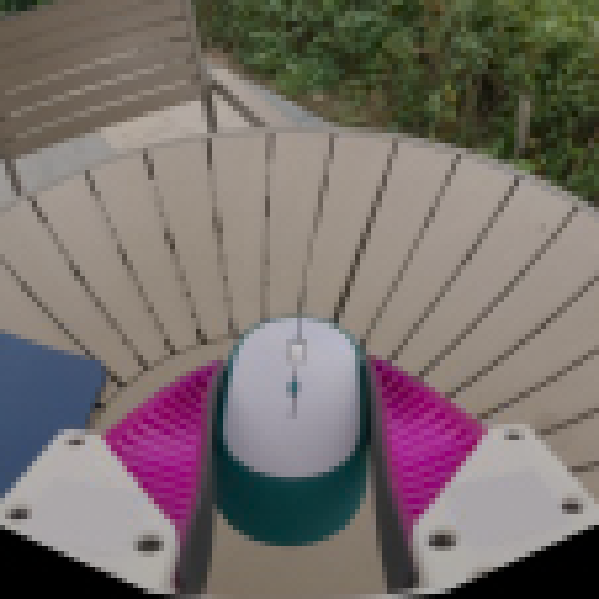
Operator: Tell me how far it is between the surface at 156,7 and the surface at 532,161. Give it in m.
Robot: 1.270
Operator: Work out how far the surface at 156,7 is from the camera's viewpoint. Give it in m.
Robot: 0.761
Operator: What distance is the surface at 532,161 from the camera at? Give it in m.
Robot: 1.390
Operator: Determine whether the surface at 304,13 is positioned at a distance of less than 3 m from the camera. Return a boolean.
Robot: true
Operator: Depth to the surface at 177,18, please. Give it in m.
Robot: 0.790
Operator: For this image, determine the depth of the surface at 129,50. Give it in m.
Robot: 0.777
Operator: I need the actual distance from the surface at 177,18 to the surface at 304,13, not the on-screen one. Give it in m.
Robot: 1.364
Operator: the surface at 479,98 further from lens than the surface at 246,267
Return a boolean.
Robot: true
